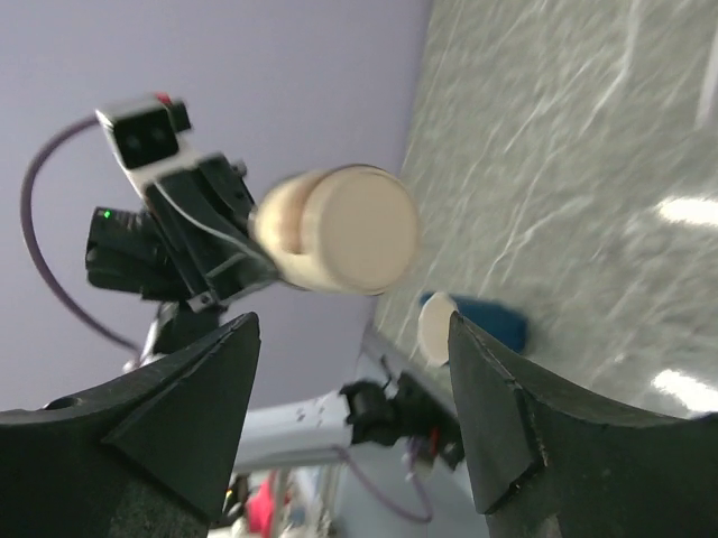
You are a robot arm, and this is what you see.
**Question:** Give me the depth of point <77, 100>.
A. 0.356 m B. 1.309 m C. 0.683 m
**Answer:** C

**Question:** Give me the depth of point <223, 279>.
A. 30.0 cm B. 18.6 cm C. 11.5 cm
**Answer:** A

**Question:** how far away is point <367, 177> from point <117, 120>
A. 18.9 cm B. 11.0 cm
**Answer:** A

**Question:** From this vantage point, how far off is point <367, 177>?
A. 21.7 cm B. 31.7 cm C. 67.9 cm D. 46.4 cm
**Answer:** A

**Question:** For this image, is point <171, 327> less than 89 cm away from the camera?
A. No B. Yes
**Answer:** B

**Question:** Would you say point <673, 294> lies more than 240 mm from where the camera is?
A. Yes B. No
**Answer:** A

